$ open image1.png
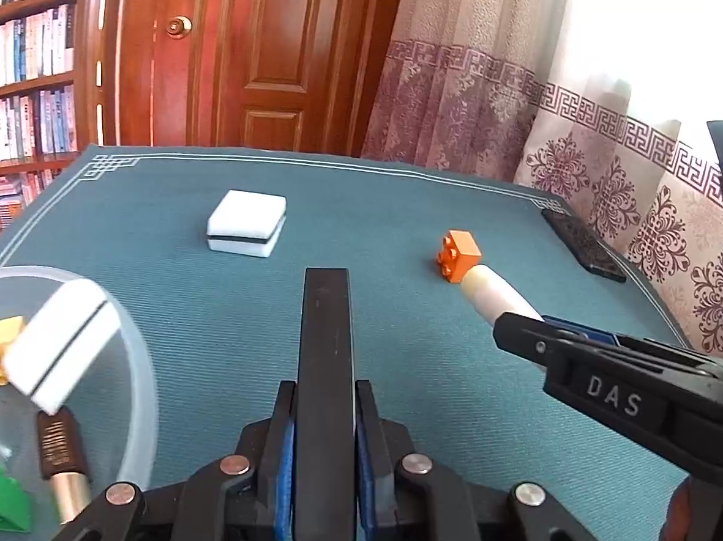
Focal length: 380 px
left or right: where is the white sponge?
left
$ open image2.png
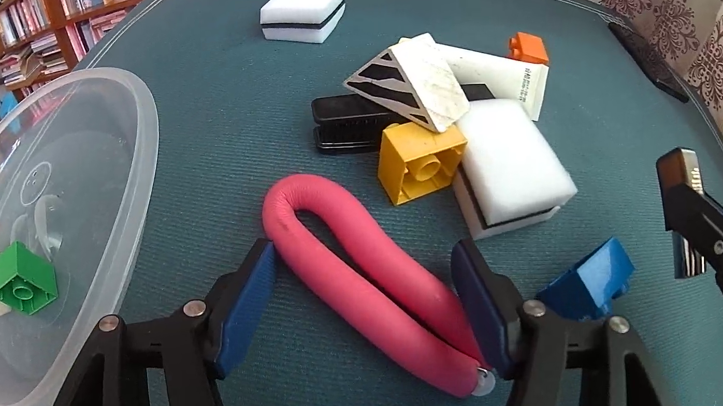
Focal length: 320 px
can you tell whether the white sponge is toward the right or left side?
right
